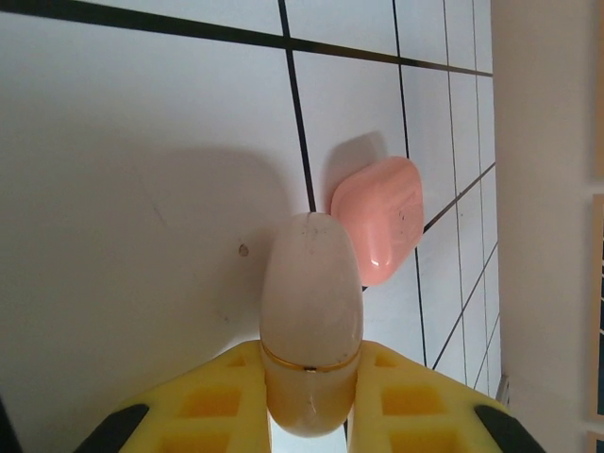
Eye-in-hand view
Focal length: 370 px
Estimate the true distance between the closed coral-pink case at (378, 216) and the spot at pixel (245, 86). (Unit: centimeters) Around 6.4 centimetres, point to point.
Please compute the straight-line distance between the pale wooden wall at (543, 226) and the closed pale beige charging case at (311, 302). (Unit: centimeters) Close to 52.7 centimetres.
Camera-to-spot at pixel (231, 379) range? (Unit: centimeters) It's about 7.2 centimetres away.
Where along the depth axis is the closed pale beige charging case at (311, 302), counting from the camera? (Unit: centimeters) That's 7.7 centimetres.
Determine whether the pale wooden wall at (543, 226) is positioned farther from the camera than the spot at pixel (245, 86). yes
